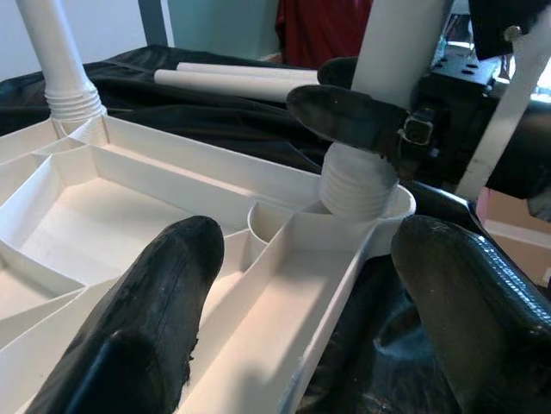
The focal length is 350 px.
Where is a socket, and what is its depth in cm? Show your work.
Pixel: (367, 204)
Edge pixels: (321, 175), (390, 195)
Size in pixels = √((390 - 321)² + (195 - 175)²) = 72 px
Actual size ≈ 4.2 cm
Distance from the camera = focal length · actual size / size in pixels = 350 · 4.2 / 72 = 20.4 cm
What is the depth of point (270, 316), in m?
0.203
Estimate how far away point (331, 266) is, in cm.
23.1
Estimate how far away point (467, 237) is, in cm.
7.6
